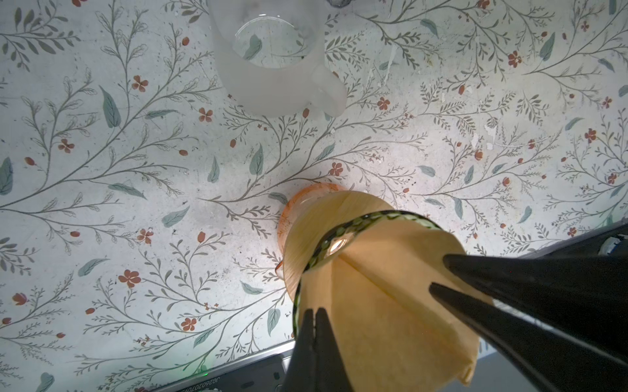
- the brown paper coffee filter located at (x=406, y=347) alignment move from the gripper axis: right by 53 millimetres and down by 40 millimetres
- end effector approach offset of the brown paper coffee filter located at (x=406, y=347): 14 millimetres
